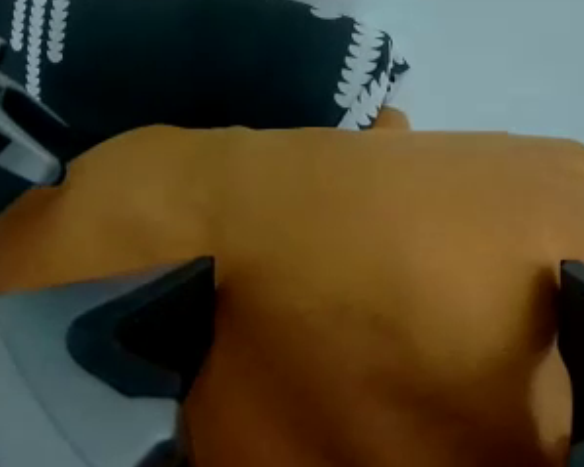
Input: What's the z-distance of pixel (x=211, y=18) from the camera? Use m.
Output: About 0.339 metres from the camera.
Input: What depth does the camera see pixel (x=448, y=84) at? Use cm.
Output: Roughly 36.8 centimetres from the viewpoint.
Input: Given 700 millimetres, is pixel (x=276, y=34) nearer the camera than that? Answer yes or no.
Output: yes
